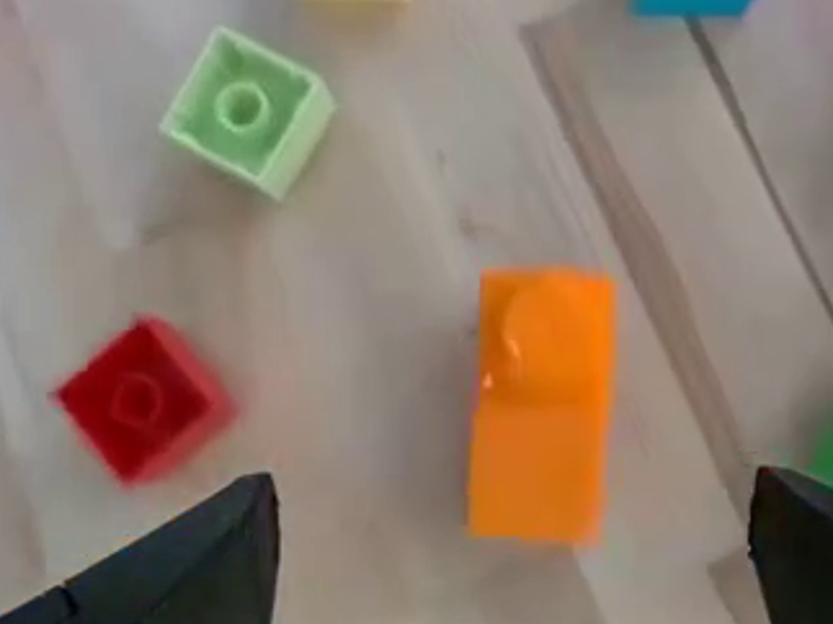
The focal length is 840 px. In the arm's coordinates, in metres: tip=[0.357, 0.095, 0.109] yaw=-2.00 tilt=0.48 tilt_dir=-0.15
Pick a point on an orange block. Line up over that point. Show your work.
Orange block: pixel (540, 403)
Spot straight below the gripper: (555, 493)
Offset right in the image ≈ -0.002 m
Offset up in the image ≈ 0.020 m
Image right, in the arm's axes = (cos(yaw), sin(yaw)) = (cos(-2.00), sin(-2.00)) = (-0.416, -0.909)
Image up, in the arm's axes = (-sin(yaw), cos(yaw)) = (0.909, -0.416)
Move = offset right × image right + offset up × image up = -0.002 × (-0.416, -0.909) + 0.020 × (0.909, -0.416) = (0.019, -0.007) m
Goal = tip + move = (0.357, 0.095) + (0.019, -0.007) = (0.376, 0.088) m
Length of the move = √(0.019² + (-0.007)²) = 0.02025 m
Already lined up (within 0.02 m)? 0.02025 ≥ 0.02, so no
